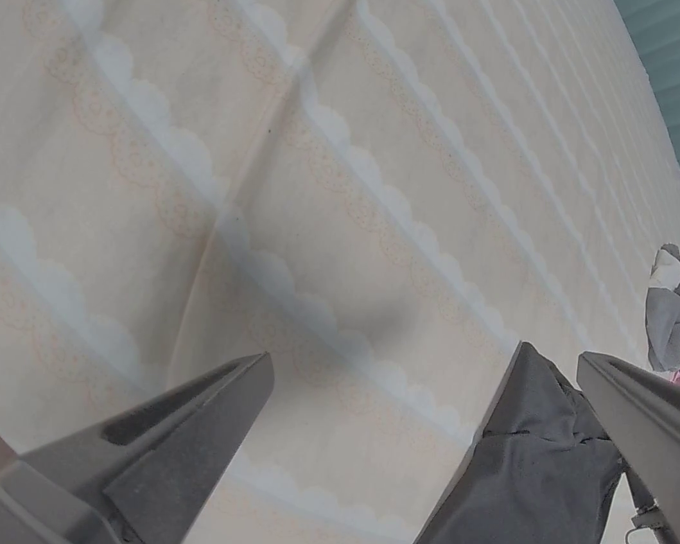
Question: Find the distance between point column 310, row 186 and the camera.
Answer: 0.164 m.

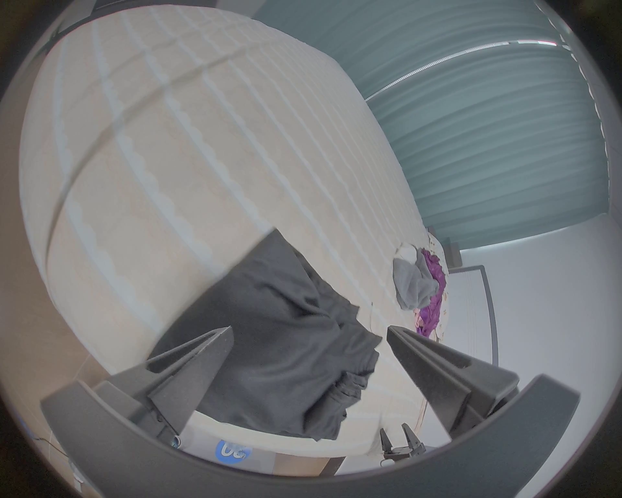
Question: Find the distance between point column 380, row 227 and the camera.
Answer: 0.465 m.

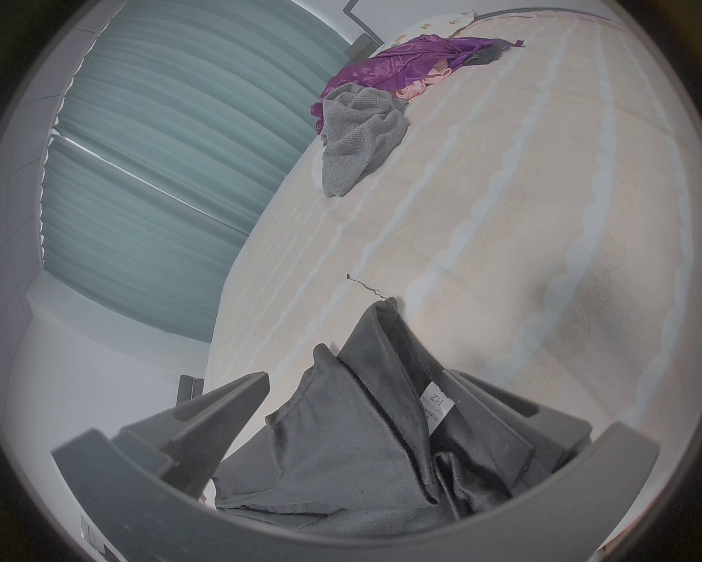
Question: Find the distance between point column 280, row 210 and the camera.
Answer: 0.658 m.

